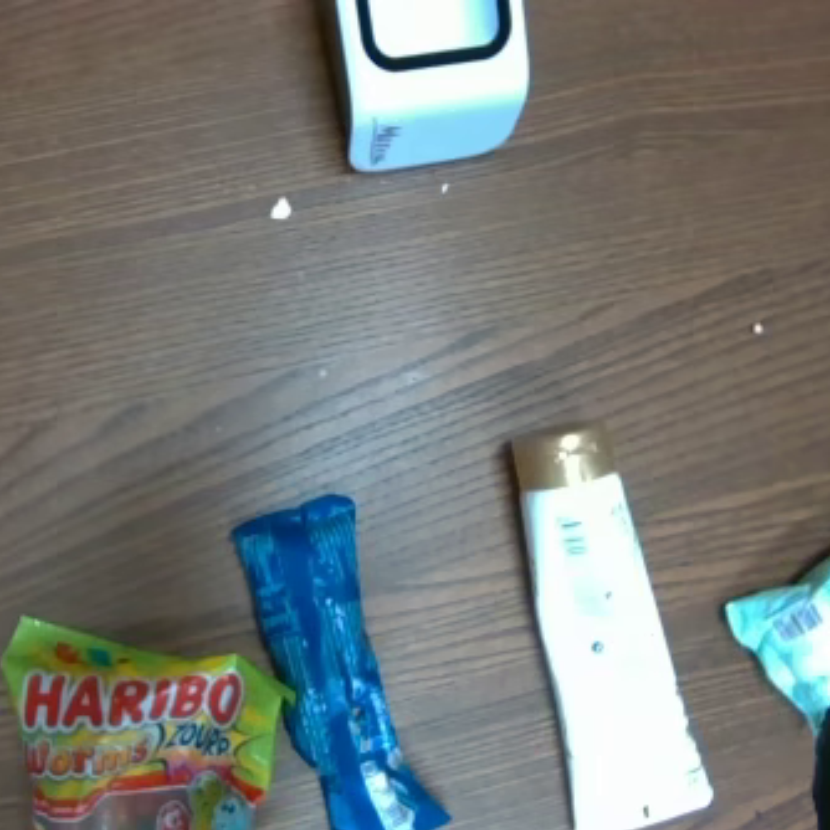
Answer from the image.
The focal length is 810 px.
Between the white scanner seen at column 433, row 65 and the packet seen at column 145, row 724, the distance is 33 cm.
The range from the camera to the white scanner is 38 cm.
Edge to edge, the white tube seen at column 637, row 774 spans 6 cm.
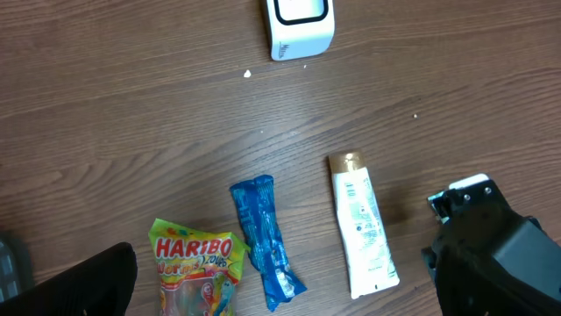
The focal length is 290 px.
Between the white tube seen at column 372, row 273 and the packet seen at column 199, row 257, the distance is 25 cm.
The range from the camera to the packet seen at column 199, row 257 is 36 cm.
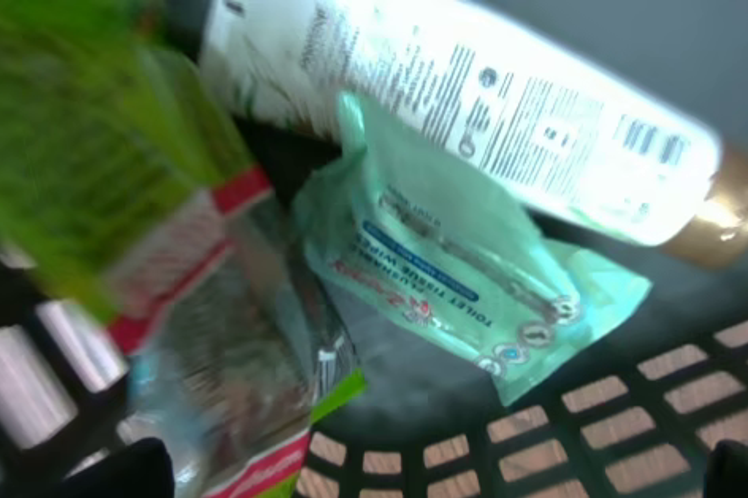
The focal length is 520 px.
The range from the camera to the crinkly green packet seen at column 422, row 237 is 18 cm.
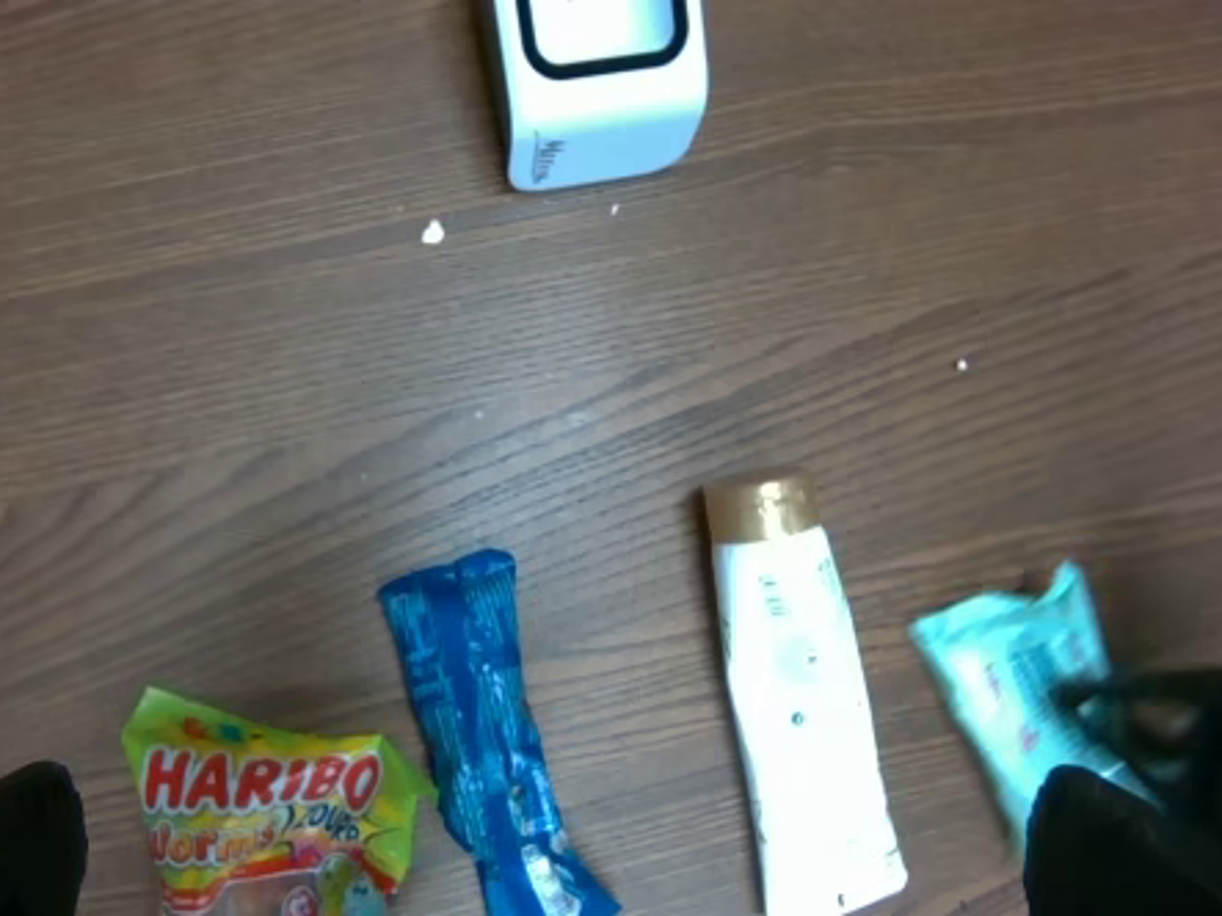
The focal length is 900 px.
The range from the camera to the white scanner is 37 cm.
